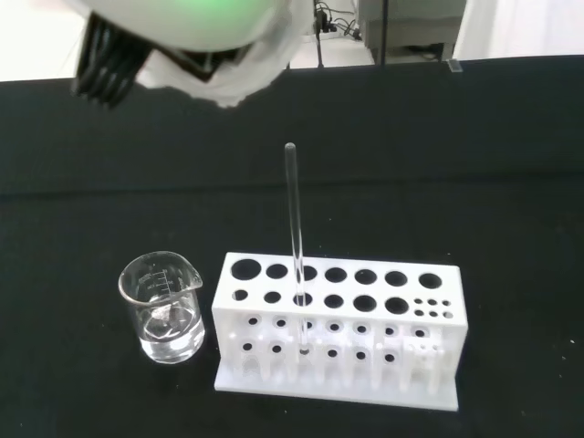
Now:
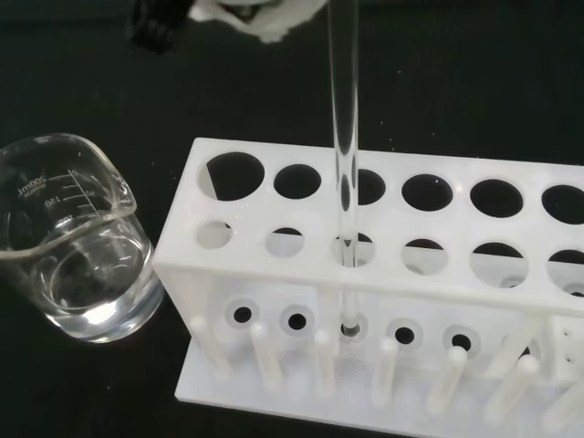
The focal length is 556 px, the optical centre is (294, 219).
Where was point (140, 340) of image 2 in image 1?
[192, 362]
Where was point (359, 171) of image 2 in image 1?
[304, 266]
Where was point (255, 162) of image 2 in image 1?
[256, 263]
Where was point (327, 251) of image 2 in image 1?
[291, 300]
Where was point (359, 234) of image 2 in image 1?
[305, 294]
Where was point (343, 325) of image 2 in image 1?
[301, 349]
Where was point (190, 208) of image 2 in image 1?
[227, 284]
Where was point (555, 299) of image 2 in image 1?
[388, 316]
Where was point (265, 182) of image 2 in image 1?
[262, 272]
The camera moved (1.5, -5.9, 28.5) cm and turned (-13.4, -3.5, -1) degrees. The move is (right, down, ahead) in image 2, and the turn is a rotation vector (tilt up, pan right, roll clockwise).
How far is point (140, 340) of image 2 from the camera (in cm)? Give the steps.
Match in image 1: (192, 362)
Lens distortion: small
Without the rotation = (192, 362) rotated by (13.4, 3.5, 1) degrees = (228, 227)
Parallax in y = 227 - 340 = -113 px
Pixels from centre = 227 - 219 = 8 px
Depth = (focal length · move down - pixels from centre · move ahead) / parallax = (556 · (-5.9) - 8 · 28.5) / (-113) = (-3280.4 - 228) / (-113) = -3508.4 / (-113) = 31.0 cm
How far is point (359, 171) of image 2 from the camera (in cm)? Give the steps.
Match in image 1: (304, 266)
Lens distortion: small
Without the rotation = (304, 266) rotated by (13.4, 3.5, 1) degrees = (339, 136)
Parallax in y = 136 - 171 = -35 px
Pixels from centre = 136 - 219 = -83 px
Depth = (focal length · move down - pixels from centre · move ahead) / parallax = (556 · (-5.9) - (-83) · 28.5) / (-35) = (-3280.4 - (-2365.5)) / (-35) = -914.9 / (-35) = 26.1 cm
